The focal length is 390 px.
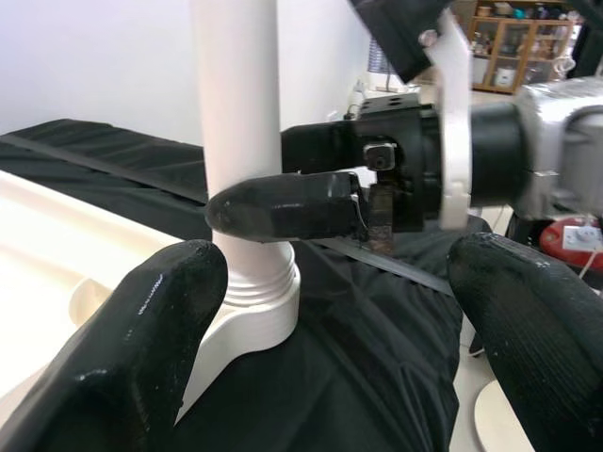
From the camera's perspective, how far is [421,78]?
13.8 centimetres

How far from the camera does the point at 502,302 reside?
7.7 centimetres

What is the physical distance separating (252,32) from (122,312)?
0.114 meters

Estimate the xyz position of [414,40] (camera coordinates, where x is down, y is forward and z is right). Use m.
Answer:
(-0.061, 0.125, 0.036)

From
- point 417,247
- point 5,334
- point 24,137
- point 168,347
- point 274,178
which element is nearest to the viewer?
point 168,347

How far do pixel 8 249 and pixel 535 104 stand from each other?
309mm

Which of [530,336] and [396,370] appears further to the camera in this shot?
[396,370]

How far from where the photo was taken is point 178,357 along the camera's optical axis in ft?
0.233

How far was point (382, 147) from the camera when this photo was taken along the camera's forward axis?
0.475 ft

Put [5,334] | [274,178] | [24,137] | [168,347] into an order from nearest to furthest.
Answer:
[168,347]
[274,178]
[5,334]
[24,137]

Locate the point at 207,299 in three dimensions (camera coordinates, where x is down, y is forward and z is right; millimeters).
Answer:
(17, 88, -22)

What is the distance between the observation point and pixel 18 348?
194 mm

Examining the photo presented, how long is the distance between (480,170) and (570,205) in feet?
0.123

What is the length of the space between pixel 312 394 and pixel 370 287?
86 mm

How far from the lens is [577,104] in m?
0.137

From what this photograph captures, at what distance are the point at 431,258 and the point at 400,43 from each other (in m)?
0.186

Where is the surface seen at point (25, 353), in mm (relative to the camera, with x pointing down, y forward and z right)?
(65, 192, -141)

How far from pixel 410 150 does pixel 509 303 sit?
0.269 ft

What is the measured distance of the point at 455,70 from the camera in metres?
0.130

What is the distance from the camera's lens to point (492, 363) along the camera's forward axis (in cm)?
8.1

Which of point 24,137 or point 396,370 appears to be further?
point 24,137

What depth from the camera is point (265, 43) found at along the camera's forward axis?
14.3cm

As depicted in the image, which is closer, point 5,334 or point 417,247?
point 5,334
